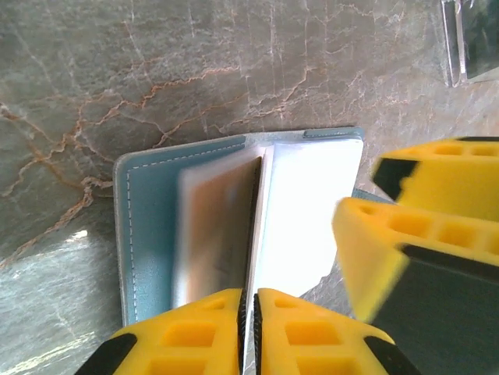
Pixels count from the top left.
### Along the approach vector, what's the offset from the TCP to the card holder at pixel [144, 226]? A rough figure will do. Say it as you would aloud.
twenty millimetres

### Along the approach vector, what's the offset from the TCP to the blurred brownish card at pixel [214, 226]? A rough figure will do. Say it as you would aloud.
forty millimetres

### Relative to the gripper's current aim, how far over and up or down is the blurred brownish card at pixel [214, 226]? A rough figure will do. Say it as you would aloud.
left: fifteen millimetres / up: one millimetre

